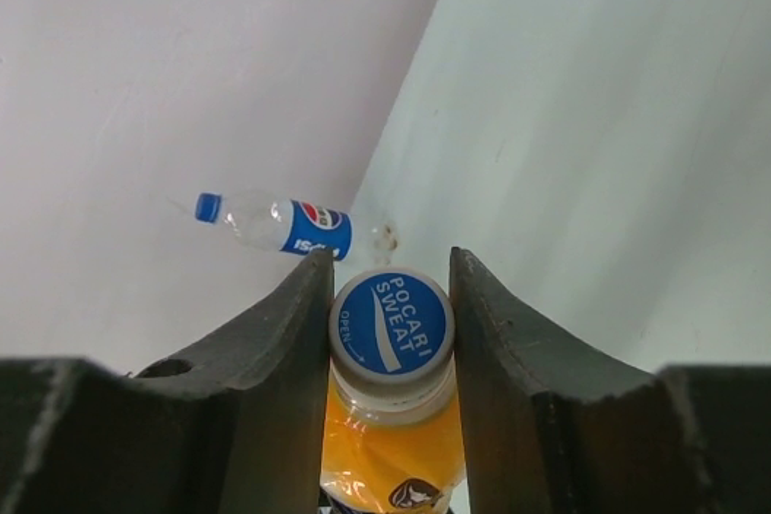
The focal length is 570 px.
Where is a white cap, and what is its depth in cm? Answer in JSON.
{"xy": [393, 314], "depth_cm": 13.3}
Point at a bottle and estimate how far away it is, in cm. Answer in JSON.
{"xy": [266, 221], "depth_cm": 61.7}
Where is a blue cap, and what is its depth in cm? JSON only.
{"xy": [208, 202], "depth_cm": 59.3}
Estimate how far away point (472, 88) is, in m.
0.662
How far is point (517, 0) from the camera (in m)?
0.635
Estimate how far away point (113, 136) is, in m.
0.703
